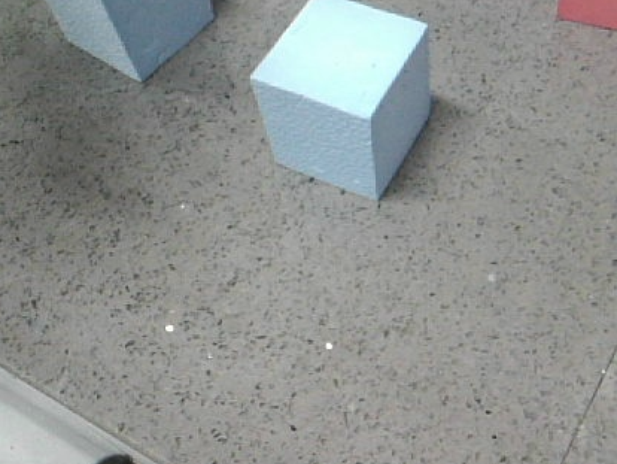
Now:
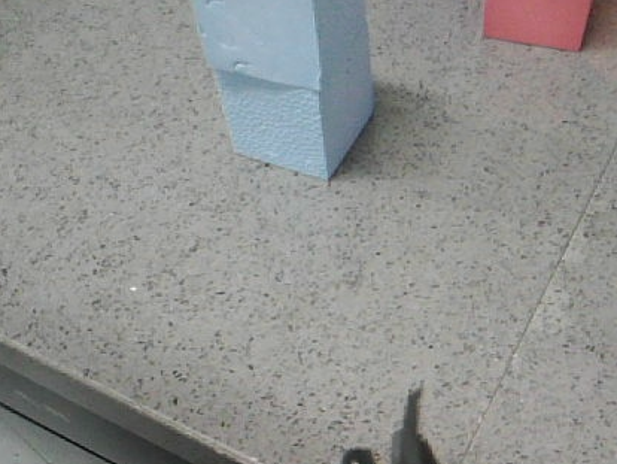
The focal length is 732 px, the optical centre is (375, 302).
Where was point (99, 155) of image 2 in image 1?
[130, 164]
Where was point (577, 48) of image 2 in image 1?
out of view
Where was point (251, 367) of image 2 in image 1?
[293, 428]
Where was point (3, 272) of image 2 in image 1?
[33, 304]
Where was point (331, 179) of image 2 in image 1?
[381, 200]
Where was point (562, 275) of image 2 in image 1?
out of view
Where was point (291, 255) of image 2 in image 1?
[337, 294]
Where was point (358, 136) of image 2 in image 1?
[412, 145]
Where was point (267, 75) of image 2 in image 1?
[313, 97]
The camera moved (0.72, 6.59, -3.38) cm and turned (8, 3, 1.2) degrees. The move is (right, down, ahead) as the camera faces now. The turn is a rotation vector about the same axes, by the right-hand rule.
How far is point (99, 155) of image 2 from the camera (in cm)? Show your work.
In image 1: (130, 164)
Lens distortion: small
Corrected for the turn = (130, 164) rotated by (-8, -3, -1.2) degrees = (89, 272)
Shift in y = 272 - 155 = 117 px
Pixels from centre = 272 - 302 = -30 px
Depth = (focal length * move down - pixels from centre * move ahead) / shift = (732 * 6.59 - (-30) * (-3.38)) / 117 = (4823.88 - 101.4) / 117 = 4722.48 / 117 = 40.4 cm
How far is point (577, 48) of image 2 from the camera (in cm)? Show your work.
In image 1: out of view, so can't triangulate
Depth by eye: about 44.6 cm
